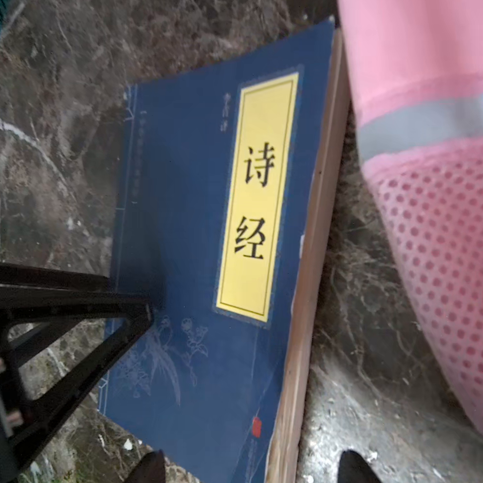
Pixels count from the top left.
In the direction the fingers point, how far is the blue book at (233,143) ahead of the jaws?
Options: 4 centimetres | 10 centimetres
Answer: 10 centimetres
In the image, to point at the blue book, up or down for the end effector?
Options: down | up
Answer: up
